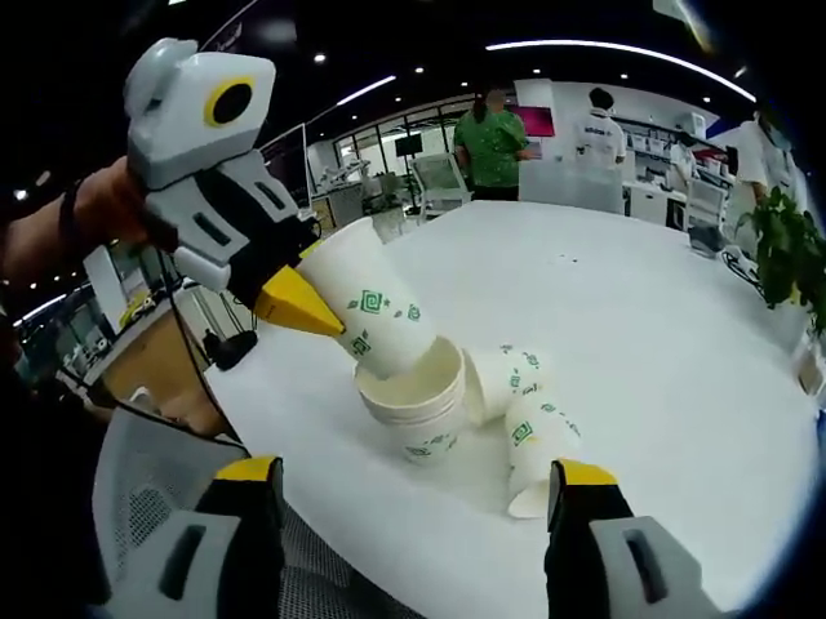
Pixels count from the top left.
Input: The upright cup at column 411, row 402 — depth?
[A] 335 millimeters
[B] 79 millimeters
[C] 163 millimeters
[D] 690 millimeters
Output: C
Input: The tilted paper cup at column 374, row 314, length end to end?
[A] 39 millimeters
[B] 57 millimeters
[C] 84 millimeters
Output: C
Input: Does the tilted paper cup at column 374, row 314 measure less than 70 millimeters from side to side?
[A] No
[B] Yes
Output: B
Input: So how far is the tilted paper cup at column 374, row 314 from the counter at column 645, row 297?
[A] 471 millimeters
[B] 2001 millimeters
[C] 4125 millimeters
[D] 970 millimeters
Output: A
